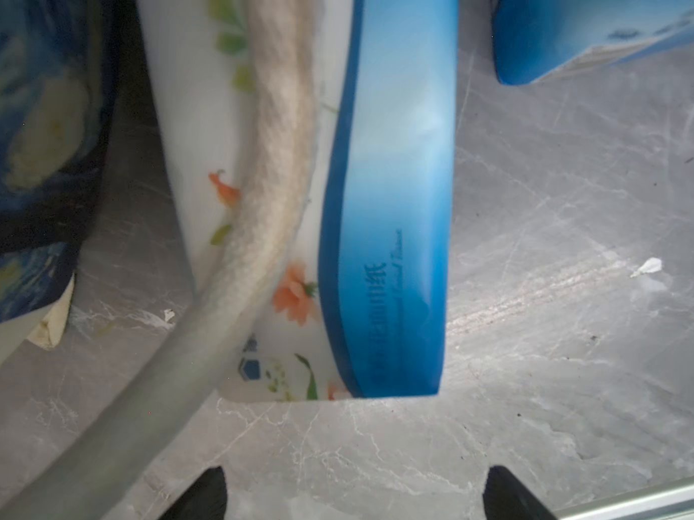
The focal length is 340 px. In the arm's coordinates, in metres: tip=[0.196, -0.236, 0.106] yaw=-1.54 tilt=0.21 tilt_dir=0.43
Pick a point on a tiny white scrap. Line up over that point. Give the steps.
Tiny white scrap: at (654, 264)
Where the gripper would land: (373, 345)
Gap right in the image ≈ 0.131 m
Gap up in the image ≈ 0.044 m
Image right, in the arm's axes = (cos(yaw), sin(yaw)) = (cos(-1.54), sin(-1.54)) = (0.031, -1.000)
Image up, in the arm's axes = (-sin(yaw), cos(yaw)) = (1.000, 0.031)
Move = gap right · image right + gap up · image up = 0.131 · (0.031, -1.000) + 0.044 · (1.000, 0.031) = (0.048, -0.130) m
Target = tip + move = (0.196, -0.236) + (0.048, -0.130) = (0.244, -0.366) m
Distance to move = √(0.048² + (-0.130)²) = 0.139 m
Lined up already (within 0.02 m)? 0.139 ≥ 0.02, so no
